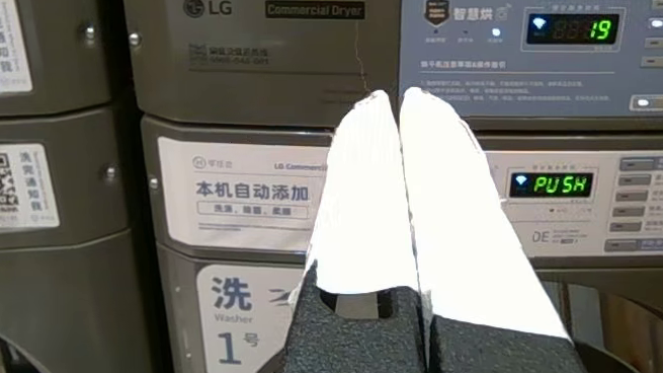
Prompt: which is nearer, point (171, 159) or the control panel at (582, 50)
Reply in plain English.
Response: It looks like the control panel at (582, 50) is nearer.

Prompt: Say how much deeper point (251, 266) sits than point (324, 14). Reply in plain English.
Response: 0.119m behind.

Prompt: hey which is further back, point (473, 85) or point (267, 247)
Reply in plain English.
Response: The more distant is point (267, 247).

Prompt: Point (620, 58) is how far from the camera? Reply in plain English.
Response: About 0.505m from the camera.

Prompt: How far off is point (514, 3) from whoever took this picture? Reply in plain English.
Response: Maybe 0.485m.

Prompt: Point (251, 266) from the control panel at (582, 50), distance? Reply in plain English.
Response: Somewhere around 0.342m.

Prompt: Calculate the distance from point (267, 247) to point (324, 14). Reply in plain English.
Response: Somewhere around 0.221m.

